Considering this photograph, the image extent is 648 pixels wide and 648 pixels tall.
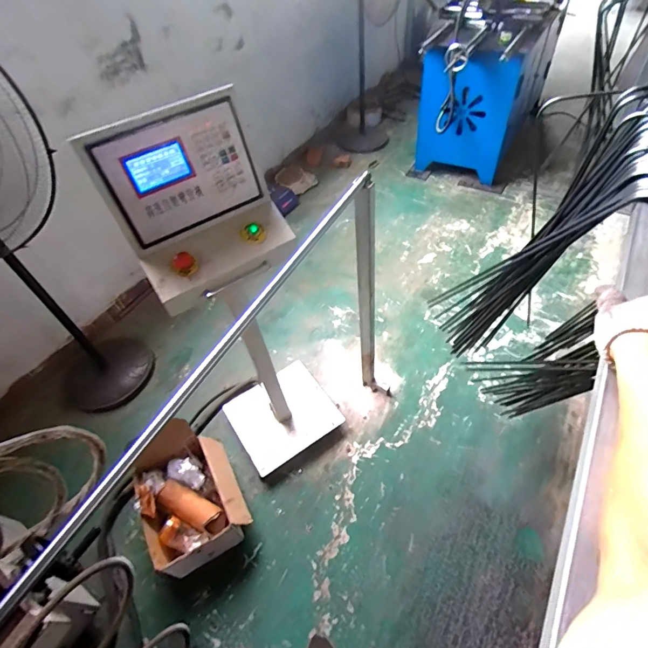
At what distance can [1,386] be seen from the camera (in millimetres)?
1843

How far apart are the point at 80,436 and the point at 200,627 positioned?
28.97 inches

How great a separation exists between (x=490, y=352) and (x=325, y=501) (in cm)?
101.9

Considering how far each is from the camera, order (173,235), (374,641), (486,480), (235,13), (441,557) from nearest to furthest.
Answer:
(173,235), (374,641), (441,557), (486,480), (235,13)

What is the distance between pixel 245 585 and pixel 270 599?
0.328ft

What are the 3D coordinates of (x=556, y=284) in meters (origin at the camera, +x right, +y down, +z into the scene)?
(1.256, -0.212, 2.126)

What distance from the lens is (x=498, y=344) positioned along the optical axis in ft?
6.30

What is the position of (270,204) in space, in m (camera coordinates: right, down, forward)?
(-0.133, -0.299, 0.985)

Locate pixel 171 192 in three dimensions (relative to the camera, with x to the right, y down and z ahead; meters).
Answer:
(-0.345, -0.298, 0.891)

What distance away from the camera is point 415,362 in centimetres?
185.2

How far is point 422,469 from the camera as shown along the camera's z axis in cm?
154.8

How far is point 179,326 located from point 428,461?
1.40 meters

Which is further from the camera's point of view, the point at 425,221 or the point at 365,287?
the point at 425,221

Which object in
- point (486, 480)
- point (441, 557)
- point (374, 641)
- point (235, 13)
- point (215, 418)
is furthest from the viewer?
point (235, 13)

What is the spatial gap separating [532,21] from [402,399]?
207.2cm

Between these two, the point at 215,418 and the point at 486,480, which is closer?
the point at 486,480

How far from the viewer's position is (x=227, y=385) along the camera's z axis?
1766 mm

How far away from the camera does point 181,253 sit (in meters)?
0.92

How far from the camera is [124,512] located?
1481mm

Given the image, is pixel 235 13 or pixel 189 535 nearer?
pixel 189 535

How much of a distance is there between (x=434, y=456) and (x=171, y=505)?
1002 mm

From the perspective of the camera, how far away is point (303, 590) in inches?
51.61

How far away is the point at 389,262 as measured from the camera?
226.6cm
